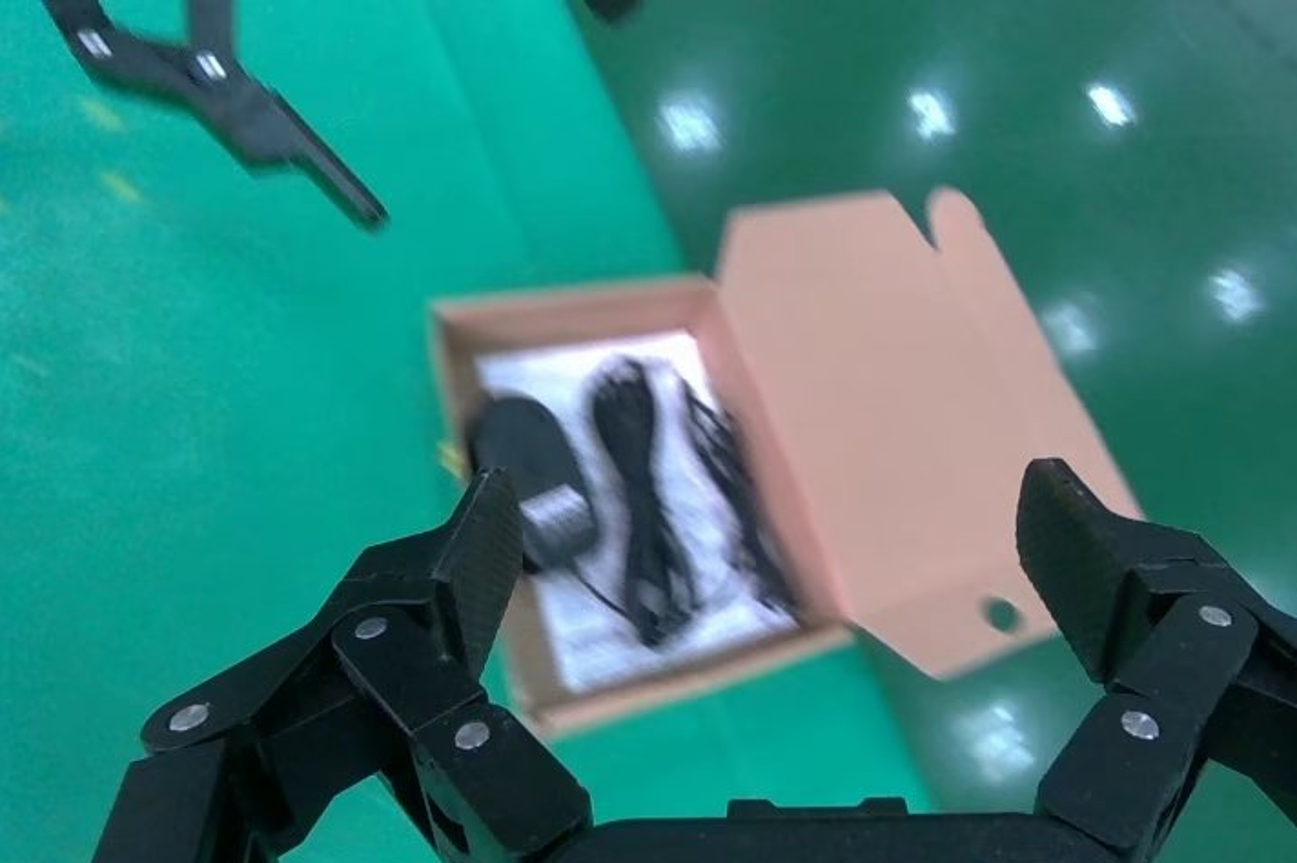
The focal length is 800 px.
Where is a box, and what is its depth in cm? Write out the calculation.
Position in the image: (897, 395)
Opposite edges: (734, 214), (835, 644)
Size in pixels = √((835 - 734)² + (644 - 214)²) = 442 px
True size ≈ 29.3 cm
Distance from the camera = focal length · true size / size in pixels = 800 · 29.3 / 442 = 53.0 cm
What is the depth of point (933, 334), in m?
0.556
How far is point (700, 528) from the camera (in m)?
0.493
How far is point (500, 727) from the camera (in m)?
0.082
